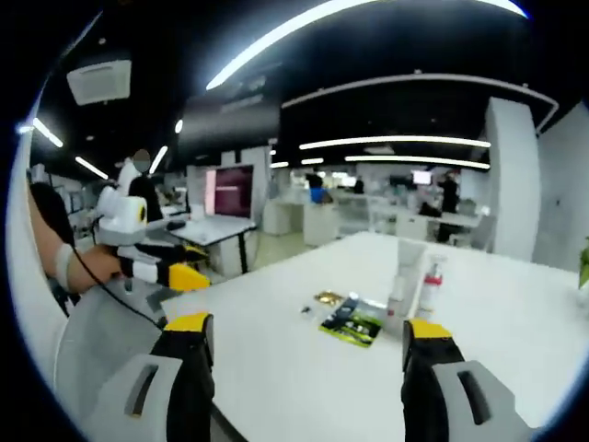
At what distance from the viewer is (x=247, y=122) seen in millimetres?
604

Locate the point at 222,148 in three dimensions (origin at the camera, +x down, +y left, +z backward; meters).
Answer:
(-0.315, 0.328, -0.660)

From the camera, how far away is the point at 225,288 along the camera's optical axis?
0.504m

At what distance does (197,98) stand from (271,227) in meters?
3.179

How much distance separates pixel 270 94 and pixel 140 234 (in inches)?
24.02

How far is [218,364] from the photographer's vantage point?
9.72 inches

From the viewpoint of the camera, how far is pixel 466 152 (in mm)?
3515

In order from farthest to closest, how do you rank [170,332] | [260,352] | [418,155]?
[418,155]
[260,352]
[170,332]

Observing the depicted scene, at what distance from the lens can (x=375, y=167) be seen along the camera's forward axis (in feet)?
16.579

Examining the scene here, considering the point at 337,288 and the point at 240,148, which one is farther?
the point at 240,148

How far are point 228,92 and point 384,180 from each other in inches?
200.91

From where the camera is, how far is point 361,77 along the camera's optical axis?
2.163 meters

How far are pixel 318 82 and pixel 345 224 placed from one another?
2.264m

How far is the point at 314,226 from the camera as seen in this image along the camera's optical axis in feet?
10.010

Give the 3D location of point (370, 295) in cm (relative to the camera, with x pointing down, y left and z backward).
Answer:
(17.7, -17.2, -48.9)

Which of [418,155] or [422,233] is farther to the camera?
[418,155]

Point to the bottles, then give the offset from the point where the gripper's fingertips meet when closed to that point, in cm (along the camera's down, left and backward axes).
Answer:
[432, 286], offset (4.5, -21.0, -15.6)

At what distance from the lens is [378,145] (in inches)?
190.55
